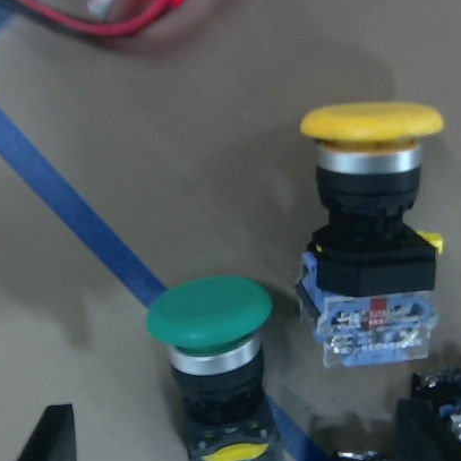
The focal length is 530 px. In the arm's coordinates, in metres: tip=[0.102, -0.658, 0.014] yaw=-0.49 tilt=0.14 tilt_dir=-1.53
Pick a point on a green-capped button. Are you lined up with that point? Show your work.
Green-capped button: pixel (207, 313)
Going straight down, the gripper lands at: (230, 413)
Offset right in the picture ≈ -0.007 m
Offset up in the picture ≈ 0.034 m
Picture right, in the arm's axes = (cos(yaw), sin(yaw)) = (cos(-0.49), sin(-0.49)) = (0.882, -0.471)
Picture up, in the arm's axes = (-sin(yaw), cos(yaw)) = (0.471, 0.882)
Move = offset right × picture right + offset up × picture up = -0.007 × (0.882, -0.471) + 0.034 × (0.471, 0.882) = (0.010, 0.033) m
Target = tip + move = (0.102, -0.658) + (0.010, 0.033) = (0.112, -0.625) m
Length of the move = √(0.010² + 0.033²) = 0.034 m
Lined up (within 0.02 m)? 0.034 ≥ 0.02, so no
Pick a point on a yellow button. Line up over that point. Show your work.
Yellow button: pixel (361, 121)
Going straight down, the gripper lands at: (230, 413)
Offset right in the picture ≈ 0.033 m
Offset up in the picture ≈ 0.087 m
Picture right, in the arm's axes = (cos(yaw), sin(yaw)) = (cos(-0.49), sin(-0.49)) = (0.882, -0.471)
Picture up, in the arm's axes = (-sin(yaw), cos(yaw)) = (0.471, 0.882)
Move = offset right × picture right + offset up × picture up = 0.033 × (0.882, -0.471) + 0.087 × (0.471, 0.882) = (0.070, 0.061) m
Target = tip + move = (0.102, -0.658) + (0.070, 0.061) = (0.172, -0.597) m
Length of the move = √(0.070² + 0.061²) = 0.093 m
Lined up to begin with (within 0.02 m)? 0.093 ≥ 0.02, so no
